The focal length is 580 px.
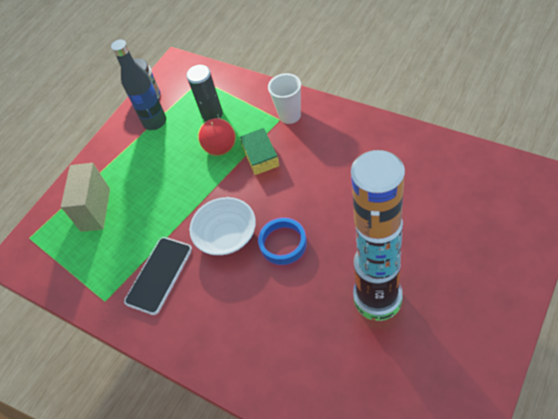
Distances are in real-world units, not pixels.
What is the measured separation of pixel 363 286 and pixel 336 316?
12.3 cm

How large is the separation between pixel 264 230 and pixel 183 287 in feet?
0.627

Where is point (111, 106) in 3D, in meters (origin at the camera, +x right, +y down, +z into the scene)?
(-0.684, -0.420, 2.367)

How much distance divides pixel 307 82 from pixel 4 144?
124.3 cm

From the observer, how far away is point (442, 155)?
1195 millimetres

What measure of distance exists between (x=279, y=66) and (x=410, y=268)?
4.862ft

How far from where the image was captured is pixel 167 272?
112.5 centimetres

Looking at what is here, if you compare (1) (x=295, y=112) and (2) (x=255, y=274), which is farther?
(1) (x=295, y=112)

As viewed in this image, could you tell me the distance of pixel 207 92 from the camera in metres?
1.255

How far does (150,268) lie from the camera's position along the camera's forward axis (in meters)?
1.135

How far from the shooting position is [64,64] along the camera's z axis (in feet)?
8.386

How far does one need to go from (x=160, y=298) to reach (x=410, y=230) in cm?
49.4

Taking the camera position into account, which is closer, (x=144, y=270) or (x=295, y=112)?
(x=144, y=270)

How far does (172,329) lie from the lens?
1.069 metres

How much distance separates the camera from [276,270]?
1105 mm

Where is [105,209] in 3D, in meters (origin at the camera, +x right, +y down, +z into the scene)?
(-0.369, -0.001, 1.235)

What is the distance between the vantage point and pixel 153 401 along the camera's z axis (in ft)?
5.491

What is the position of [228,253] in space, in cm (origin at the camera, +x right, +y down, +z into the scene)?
(-9.6, 8.3, 109.8)

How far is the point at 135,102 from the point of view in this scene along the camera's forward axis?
4.180 feet

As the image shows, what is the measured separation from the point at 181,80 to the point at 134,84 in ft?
0.719
